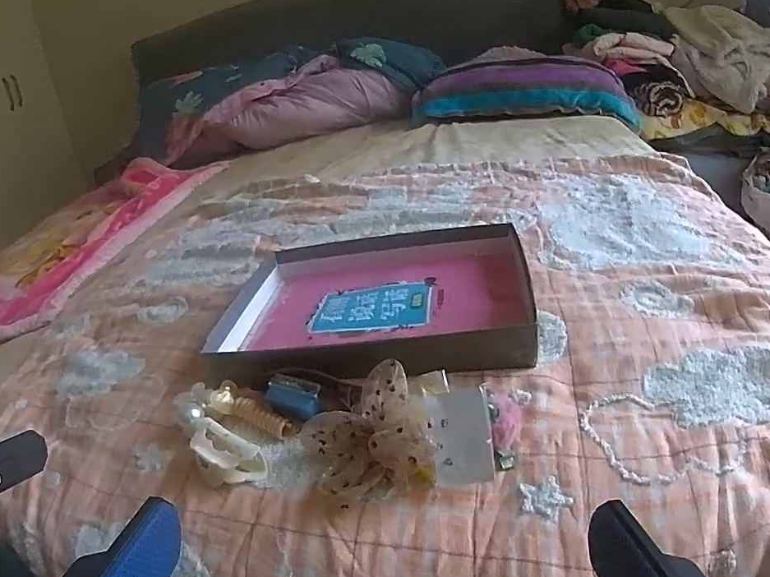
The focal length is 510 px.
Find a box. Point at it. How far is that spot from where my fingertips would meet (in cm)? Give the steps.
Where the fingertips would meet: pixel (389, 503), depth ≈ 12.9 cm
Box: pixel (431, 298), depth ≈ 51.6 cm
Ahead = object depth - fingertip depth = 51.6 - 12.9 = 38.7 cm
Right of the fingertips ≈ 4.7 cm
Down from the fingertips ≈ -10.4 cm
Distance = sqrt(ahead^2 + right^2 + down^2) = sqrt(38.7^2 + 4.7^2 + (-10.4)^2) = 40.3 cm
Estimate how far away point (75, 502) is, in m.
0.379
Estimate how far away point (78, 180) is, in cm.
259.4
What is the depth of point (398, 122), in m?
1.411
